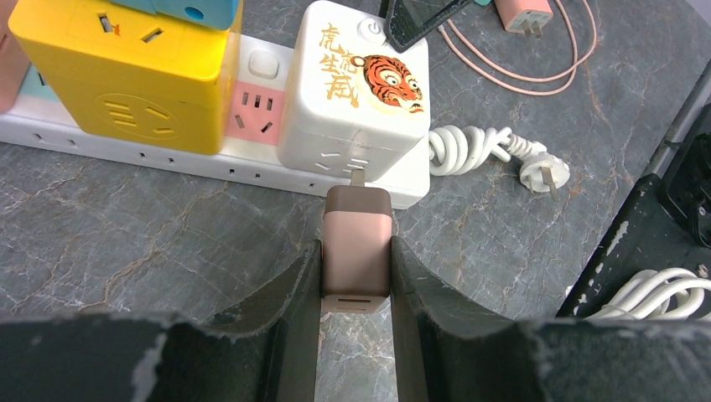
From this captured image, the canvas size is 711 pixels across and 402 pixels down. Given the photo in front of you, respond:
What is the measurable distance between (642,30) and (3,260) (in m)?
0.607

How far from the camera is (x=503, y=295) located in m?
0.238

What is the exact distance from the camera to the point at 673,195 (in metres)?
0.323

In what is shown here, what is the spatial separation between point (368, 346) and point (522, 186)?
17.0cm

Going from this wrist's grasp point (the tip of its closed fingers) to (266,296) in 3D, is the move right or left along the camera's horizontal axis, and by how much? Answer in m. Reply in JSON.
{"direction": "left", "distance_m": 0.021}

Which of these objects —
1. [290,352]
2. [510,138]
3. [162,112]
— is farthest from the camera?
[510,138]

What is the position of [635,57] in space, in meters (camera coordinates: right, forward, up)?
(0.306, 0.401, 0.162)

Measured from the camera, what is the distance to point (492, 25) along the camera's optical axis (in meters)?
0.330

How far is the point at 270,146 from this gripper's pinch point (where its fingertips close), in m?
0.073

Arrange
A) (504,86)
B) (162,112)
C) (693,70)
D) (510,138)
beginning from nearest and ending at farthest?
(162,112) < (510,138) < (504,86) < (693,70)

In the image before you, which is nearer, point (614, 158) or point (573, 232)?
point (573, 232)

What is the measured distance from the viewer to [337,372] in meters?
0.188

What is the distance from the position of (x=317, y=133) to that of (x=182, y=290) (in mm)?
103

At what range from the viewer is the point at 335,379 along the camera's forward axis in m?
0.186

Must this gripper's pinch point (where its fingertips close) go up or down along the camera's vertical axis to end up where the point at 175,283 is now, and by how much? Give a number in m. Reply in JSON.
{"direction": "down", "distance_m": 0.021}

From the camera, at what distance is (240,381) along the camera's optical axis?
52mm

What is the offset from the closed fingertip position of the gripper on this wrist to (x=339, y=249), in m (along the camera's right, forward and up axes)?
(-0.006, -0.016, 0.001)

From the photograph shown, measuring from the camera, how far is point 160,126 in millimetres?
148

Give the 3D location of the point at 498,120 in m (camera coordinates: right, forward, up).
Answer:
(0.110, 0.291, 0.066)

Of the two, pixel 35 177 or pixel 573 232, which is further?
pixel 573 232

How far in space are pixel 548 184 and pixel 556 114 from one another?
9.2cm

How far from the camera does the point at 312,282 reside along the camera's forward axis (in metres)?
0.107

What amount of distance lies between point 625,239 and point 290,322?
32.1cm

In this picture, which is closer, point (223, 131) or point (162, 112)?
point (162, 112)

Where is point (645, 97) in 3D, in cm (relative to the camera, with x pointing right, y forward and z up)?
(30.1, 38.1, 11.1)

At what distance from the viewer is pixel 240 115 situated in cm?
18.4

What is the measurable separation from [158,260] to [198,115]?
8.1 cm
